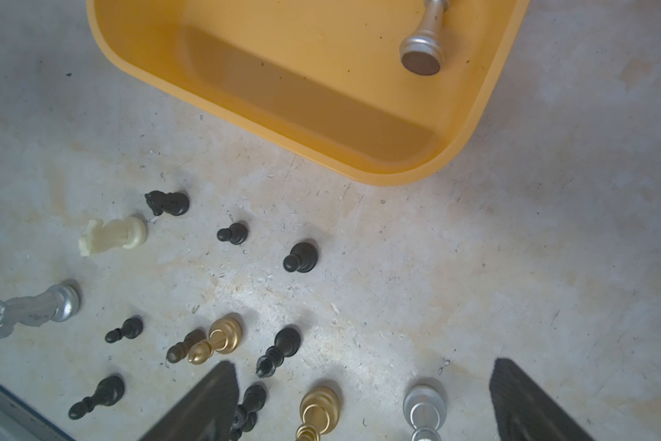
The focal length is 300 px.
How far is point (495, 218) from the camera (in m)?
0.208
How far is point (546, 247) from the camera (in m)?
0.203
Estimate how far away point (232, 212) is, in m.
0.238
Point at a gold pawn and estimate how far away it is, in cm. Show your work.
Pixel: (321, 404)
Edge pixels: (300, 414), (338, 421)
Apparent size = √((338 - 300)² + (421 - 414)²) = 39 px
Physical size ≈ 2.7 cm
Depth = focal length · physical size / apparent size = 300 · 2.7 / 39 = 20.8 cm
